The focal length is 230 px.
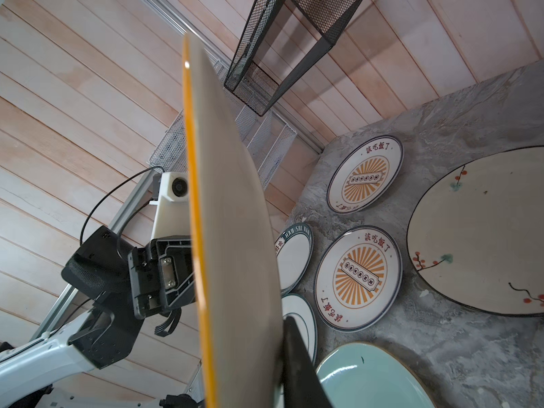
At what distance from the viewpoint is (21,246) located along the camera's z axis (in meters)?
0.564

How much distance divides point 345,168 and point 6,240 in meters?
0.887

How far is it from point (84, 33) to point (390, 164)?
2.813ft

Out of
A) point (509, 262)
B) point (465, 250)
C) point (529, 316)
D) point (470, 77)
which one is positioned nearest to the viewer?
point (529, 316)

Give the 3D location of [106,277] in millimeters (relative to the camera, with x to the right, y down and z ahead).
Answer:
(-193, 80, 258)

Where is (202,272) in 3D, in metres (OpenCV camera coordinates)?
(-0.015, 0.013, 0.047)

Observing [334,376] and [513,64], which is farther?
[513,64]

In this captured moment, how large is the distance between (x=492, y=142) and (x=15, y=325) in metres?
1.073

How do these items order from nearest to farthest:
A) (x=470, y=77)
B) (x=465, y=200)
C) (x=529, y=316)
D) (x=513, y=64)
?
(x=529, y=316) < (x=465, y=200) < (x=513, y=64) < (x=470, y=77)

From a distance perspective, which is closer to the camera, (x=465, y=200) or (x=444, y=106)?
(x=465, y=200)

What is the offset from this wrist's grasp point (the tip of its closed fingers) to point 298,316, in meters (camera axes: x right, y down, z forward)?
(0.056, 0.160, 0.362)

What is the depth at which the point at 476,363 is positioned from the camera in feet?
0.787

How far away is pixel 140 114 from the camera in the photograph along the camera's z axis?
66.0cm

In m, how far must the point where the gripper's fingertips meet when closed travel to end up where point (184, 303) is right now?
0.149

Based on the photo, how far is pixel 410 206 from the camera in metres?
0.399

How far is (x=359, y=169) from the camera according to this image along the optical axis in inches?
22.35

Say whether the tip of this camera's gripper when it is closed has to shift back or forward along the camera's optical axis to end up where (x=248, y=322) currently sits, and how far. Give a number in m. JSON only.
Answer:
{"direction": "back", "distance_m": 0.036}

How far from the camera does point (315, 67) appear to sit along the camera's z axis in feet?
1.972

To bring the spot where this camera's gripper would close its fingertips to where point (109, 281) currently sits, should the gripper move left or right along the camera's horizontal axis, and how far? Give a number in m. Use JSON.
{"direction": "left", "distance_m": 0.185}

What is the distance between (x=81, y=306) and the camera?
59.6 cm

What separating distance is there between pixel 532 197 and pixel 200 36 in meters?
0.808

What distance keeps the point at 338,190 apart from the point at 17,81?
866 millimetres

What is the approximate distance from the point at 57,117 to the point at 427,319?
900 millimetres

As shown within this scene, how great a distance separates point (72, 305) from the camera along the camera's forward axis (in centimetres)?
58.4

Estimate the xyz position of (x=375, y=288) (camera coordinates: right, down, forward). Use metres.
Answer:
(0.162, 0.124, 0.365)

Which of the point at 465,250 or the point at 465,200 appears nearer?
the point at 465,250

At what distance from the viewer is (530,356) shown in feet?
0.708
